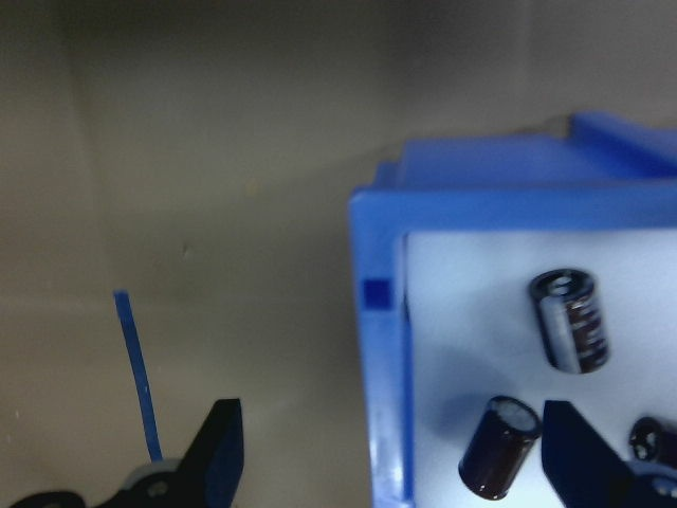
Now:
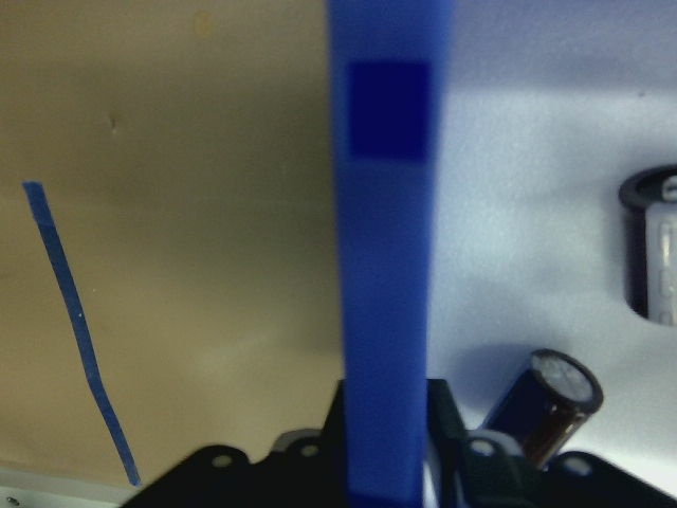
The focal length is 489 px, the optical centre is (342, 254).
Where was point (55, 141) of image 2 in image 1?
[141, 262]
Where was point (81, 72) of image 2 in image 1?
[165, 217]
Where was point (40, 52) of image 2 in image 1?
[137, 205]
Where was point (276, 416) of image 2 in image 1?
[299, 464]
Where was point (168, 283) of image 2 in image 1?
[217, 360]
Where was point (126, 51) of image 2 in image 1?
[197, 204]
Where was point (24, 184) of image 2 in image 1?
[114, 292]
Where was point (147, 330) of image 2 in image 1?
[198, 398]
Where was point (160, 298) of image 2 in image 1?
[210, 372]
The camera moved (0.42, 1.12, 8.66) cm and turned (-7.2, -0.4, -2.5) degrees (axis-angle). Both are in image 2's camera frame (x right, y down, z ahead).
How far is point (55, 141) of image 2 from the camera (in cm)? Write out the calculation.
In image 1: (141, 262)
Lens distortion: small
Without the rotation = (141, 262) rotated by (7.2, 0.4, 2.5) degrees = (145, 192)
Parallax in x = 145 - 55 = 90 px
Pixels from centre = 145 - 342 = -197 px
Depth = (focal length · move right - pixels from centre · move ahead) / parallax = (489 · 0.42 - (-197) · 8.66) / 90 = (205.38 - (-1706.02)) / 90 = 1911.4 / 90 = 21.2 cm
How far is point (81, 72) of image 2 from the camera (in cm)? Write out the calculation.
In image 1: (165, 217)
Lens distortion: small
Without the rotation = (165, 217) rotated by (7.2, 0.4, 2.5) degrees = (169, 147)
Parallax in x = 169 - 81 = 88 px
Pixels from centre = 169 - 342 = -173 px
Depth = (focal length · move right - pixels from centre · move ahead) / parallax = (489 · 0.42 - (-173) · 8.66) / 88 = (205.38 - (-1498.18)) / 88 = 1703.56 / 88 = 19.4 cm
